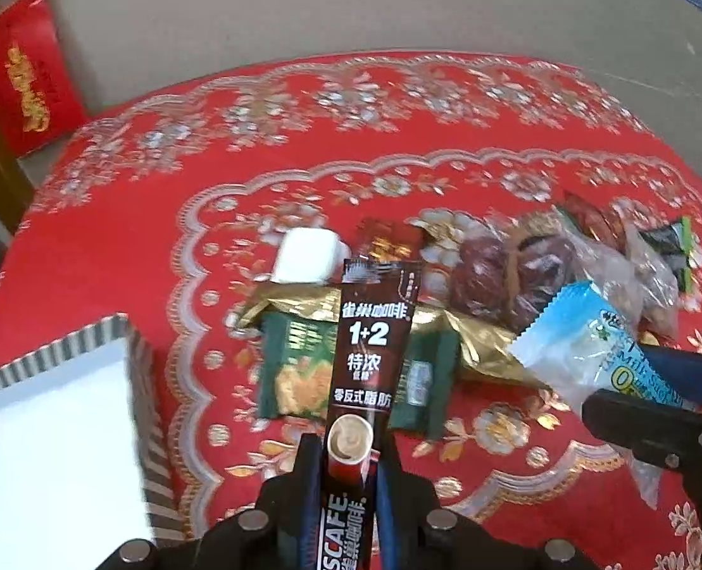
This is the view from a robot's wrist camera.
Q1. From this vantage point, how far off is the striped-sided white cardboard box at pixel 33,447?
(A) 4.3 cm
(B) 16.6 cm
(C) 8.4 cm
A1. (B)

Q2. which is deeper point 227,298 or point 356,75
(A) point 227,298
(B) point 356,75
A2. (B)

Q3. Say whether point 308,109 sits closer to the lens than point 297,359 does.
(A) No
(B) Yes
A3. (A)

